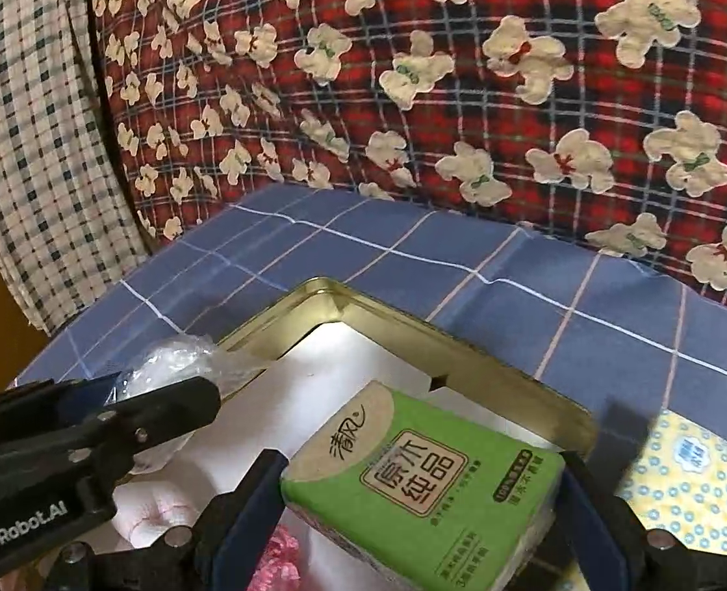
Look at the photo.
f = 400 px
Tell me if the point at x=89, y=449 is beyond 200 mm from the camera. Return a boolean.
False

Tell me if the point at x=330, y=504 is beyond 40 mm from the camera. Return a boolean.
True

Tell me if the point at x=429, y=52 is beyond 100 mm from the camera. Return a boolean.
True

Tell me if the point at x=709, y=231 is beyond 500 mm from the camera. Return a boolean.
False

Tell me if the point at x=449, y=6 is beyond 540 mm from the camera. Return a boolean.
False

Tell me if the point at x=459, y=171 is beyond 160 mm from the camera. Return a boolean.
True

